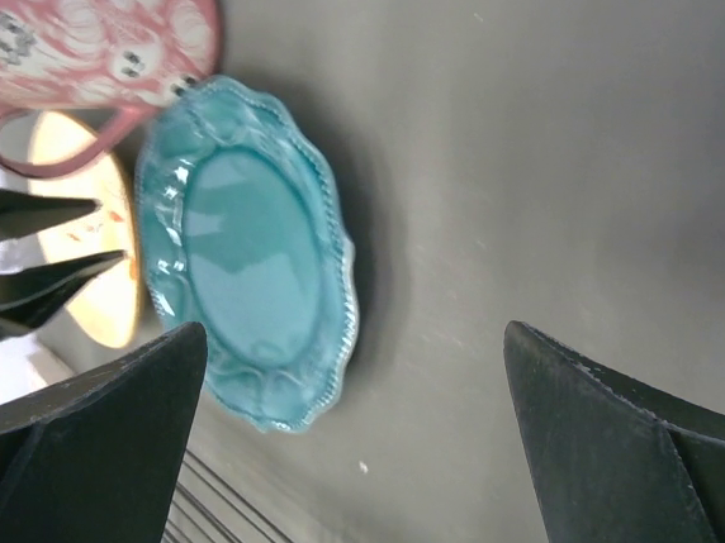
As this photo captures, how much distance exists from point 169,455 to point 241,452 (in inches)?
10.87

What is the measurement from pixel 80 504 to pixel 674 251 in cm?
17.5

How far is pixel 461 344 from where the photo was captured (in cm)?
22.4

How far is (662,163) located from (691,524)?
0.13m

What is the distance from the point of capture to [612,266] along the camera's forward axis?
0.17m

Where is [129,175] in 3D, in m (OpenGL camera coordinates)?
(-0.182, 0.075, -0.386)

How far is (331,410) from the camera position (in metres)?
0.29

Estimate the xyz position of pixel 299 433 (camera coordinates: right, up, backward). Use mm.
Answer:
(-40, -105, -322)

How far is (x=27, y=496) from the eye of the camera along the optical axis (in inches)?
2.78

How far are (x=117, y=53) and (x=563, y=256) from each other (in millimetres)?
229

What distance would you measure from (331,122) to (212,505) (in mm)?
355

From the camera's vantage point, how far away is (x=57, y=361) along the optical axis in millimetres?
614

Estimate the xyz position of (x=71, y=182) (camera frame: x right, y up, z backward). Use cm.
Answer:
(-26.2, 8.0, -44.5)

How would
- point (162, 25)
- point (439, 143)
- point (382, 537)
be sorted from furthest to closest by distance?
point (382, 537)
point (162, 25)
point (439, 143)

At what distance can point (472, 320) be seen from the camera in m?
0.22

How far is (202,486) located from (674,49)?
0.45 metres

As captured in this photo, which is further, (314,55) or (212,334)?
(212,334)

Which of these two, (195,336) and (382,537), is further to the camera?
(382,537)

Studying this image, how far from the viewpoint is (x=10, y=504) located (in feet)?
0.22

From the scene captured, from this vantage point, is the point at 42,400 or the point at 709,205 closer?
the point at 42,400

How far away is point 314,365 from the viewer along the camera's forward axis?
269 mm

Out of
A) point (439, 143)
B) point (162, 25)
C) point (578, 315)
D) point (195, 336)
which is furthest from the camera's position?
point (162, 25)

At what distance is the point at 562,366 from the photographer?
10.6cm
